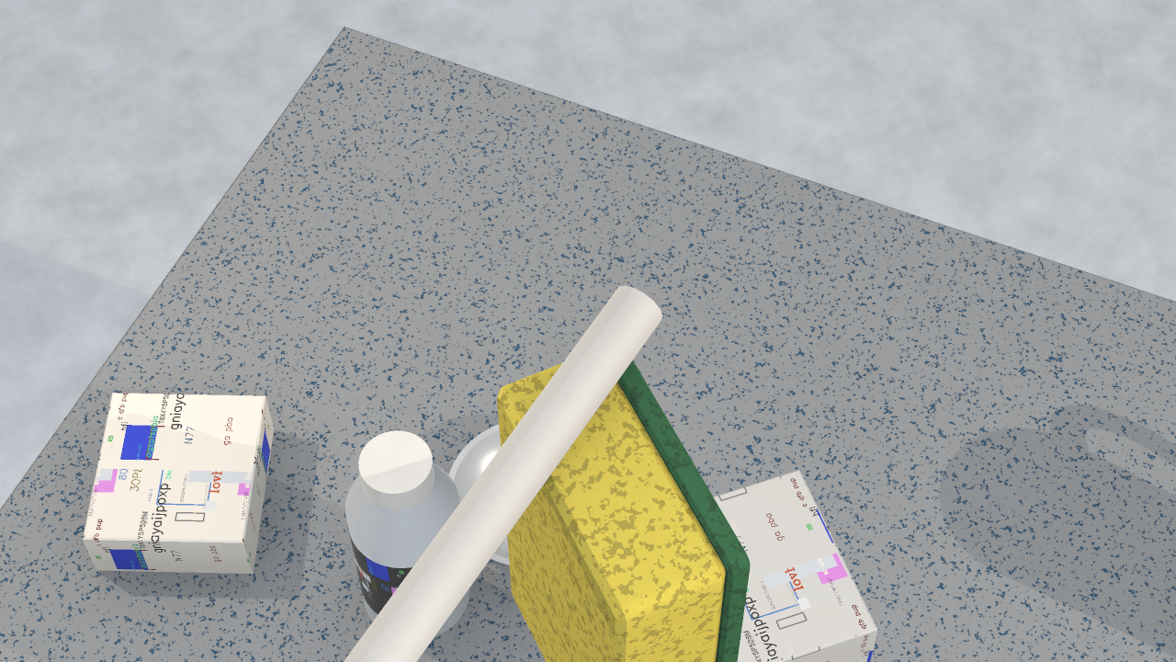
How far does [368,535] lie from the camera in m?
0.813

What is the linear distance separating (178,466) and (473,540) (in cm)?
46.7

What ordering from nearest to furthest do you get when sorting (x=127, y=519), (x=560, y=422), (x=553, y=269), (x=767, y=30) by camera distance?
(x=560, y=422) → (x=127, y=519) → (x=553, y=269) → (x=767, y=30)

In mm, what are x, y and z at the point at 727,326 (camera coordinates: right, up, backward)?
(69, 2, -975)

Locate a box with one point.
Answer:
(180, 484)

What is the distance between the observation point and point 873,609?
88.4cm

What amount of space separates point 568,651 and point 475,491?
0.267 feet

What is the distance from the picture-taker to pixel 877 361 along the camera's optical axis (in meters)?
0.962

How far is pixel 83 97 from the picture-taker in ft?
7.622

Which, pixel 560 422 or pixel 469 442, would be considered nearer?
pixel 560 422

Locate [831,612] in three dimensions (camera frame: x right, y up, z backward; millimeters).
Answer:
(83, -96, -669)

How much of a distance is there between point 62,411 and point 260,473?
1226mm

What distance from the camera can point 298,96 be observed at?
1066mm

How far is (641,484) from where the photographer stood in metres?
0.472

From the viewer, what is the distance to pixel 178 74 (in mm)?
2343

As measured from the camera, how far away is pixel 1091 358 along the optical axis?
963 millimetres

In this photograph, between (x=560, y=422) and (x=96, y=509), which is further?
(x=96, y=509)

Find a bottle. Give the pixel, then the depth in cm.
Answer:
[397, 515], 80.4 cm

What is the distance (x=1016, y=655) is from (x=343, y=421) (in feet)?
1.086
